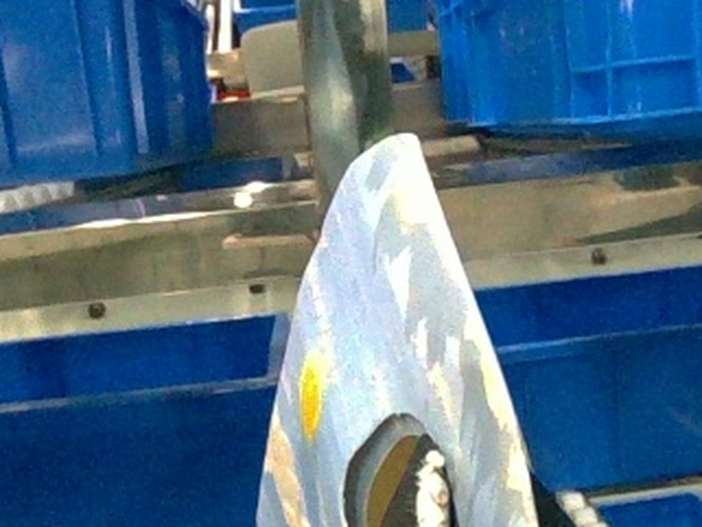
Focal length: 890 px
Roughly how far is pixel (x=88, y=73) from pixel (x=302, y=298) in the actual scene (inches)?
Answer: Best guess: 22.7 in.
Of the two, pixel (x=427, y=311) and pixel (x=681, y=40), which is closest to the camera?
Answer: Pixel (x=427, y=311).
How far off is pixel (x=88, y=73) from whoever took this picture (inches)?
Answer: Maybe 26.7 in.
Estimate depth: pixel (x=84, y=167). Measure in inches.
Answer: 27.3 in from the camera.
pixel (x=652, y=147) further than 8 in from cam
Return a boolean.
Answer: true
